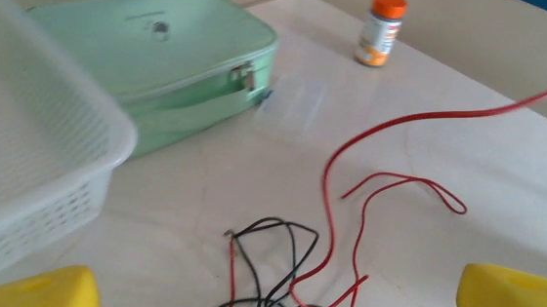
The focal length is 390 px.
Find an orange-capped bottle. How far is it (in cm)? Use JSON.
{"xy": [382, 28], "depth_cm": 58.9}
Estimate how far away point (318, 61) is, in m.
0.627
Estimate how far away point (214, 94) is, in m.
0.434
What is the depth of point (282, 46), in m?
0.648
